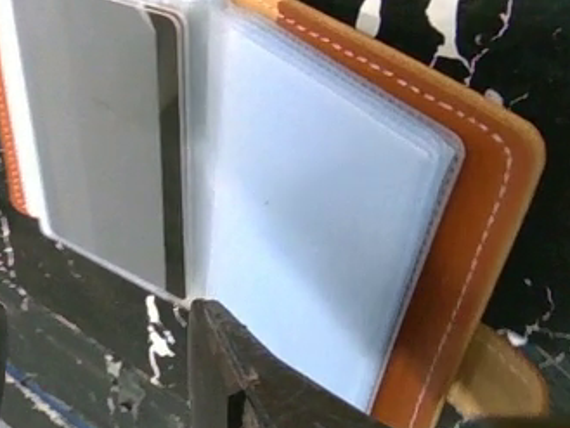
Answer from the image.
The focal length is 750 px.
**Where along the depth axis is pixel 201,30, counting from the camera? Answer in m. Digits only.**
0.156

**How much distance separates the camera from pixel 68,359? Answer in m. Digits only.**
0.308

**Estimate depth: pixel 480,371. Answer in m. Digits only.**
0.149

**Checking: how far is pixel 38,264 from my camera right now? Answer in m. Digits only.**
0.277

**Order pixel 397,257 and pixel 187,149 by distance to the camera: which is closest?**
pixel 397,257

